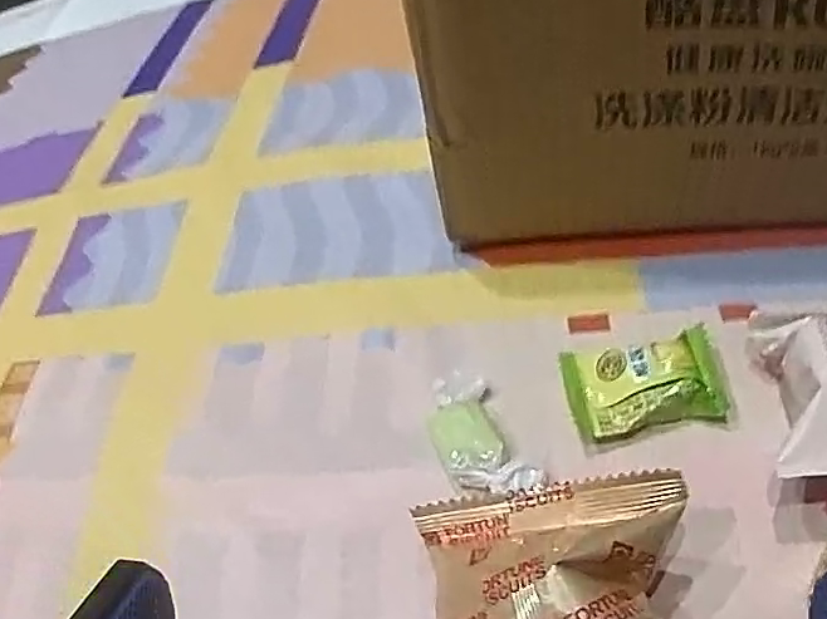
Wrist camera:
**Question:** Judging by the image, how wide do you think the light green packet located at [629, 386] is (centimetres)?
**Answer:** Close to 2.4 centimetres.

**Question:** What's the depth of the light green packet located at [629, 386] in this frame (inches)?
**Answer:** The depth is 8.6 inches.

